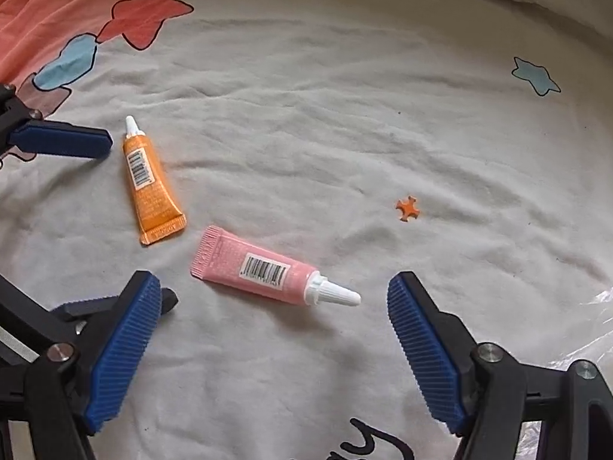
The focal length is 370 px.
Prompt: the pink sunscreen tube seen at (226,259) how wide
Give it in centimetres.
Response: 1.8

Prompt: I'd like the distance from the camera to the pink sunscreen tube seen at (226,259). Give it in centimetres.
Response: 15.4

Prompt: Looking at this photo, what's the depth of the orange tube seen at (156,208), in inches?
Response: 6.6

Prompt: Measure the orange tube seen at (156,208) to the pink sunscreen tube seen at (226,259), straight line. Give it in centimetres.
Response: 4.4

